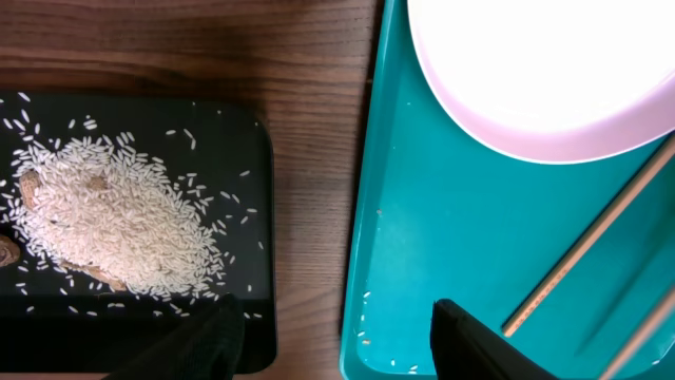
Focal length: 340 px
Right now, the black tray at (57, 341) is 259 mm from the gripper tips.
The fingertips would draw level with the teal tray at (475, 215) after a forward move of 128 mm.
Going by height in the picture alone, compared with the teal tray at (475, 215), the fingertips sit lower.
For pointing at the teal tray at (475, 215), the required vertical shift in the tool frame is down.
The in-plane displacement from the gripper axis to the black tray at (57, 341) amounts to 201 mm to the left and 131 mm down.
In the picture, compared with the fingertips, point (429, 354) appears lower.
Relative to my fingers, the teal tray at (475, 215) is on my right.
